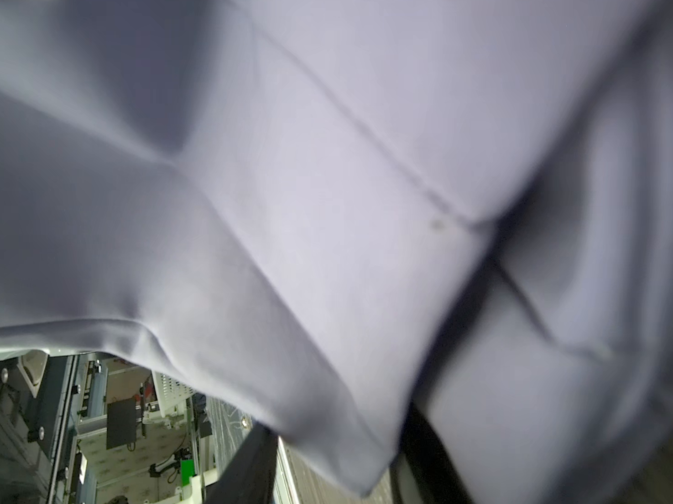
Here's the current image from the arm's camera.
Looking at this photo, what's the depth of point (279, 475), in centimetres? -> Depth: 25.1 cm.
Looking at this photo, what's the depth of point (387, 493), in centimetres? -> 10.8 cm from the camera.
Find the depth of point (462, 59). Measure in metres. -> 0.043 m.
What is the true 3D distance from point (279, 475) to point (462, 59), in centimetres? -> Estimated: 29.2 cm.
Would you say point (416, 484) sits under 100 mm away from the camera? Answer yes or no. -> Yes
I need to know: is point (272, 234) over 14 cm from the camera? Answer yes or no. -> No
